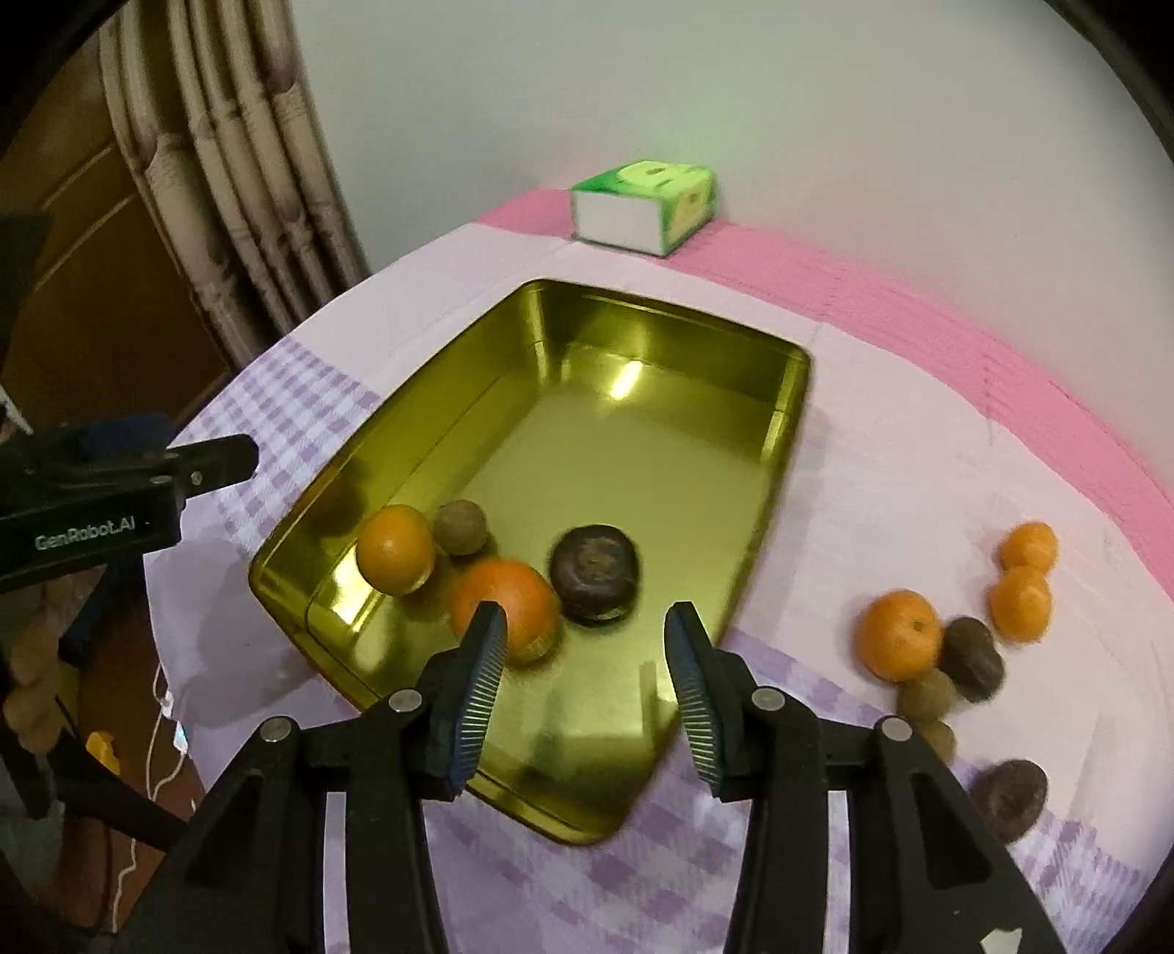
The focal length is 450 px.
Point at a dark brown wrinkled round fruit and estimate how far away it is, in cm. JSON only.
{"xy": [594, 563], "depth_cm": 17.2}
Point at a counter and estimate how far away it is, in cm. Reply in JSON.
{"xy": [882, 439], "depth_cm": 22.4}
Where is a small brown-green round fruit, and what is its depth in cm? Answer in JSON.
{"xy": [461, 525], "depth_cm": 19.0}
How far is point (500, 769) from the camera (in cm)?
14.8
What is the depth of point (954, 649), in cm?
13.2
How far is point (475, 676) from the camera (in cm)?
8.6
